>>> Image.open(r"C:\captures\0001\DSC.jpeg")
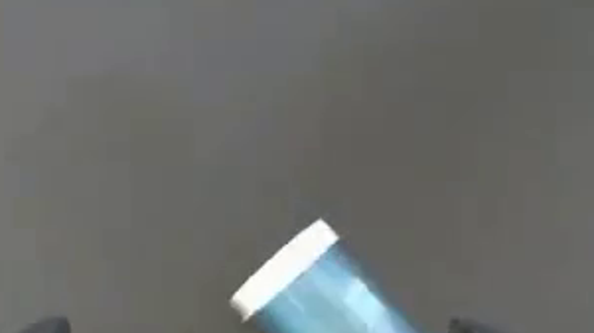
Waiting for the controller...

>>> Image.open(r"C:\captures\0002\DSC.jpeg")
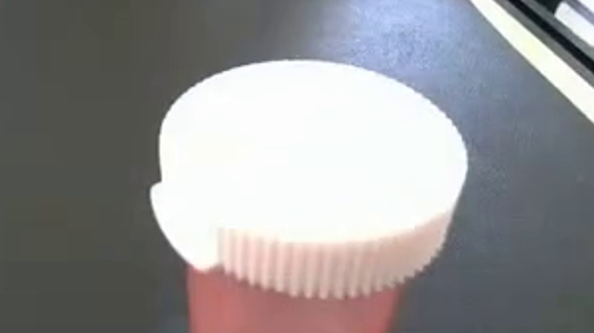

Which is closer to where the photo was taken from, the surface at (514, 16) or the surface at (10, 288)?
surface at (10, 288)

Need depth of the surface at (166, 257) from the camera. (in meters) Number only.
0.118

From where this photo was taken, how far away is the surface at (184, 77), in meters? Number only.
0.169

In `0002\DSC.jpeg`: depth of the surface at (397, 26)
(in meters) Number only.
0.214

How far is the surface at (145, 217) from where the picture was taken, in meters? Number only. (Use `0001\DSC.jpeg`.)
0.174

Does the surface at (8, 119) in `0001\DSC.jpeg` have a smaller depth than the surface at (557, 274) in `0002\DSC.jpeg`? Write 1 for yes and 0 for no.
0

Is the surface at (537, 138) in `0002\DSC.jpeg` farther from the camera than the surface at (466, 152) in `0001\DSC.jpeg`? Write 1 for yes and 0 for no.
0

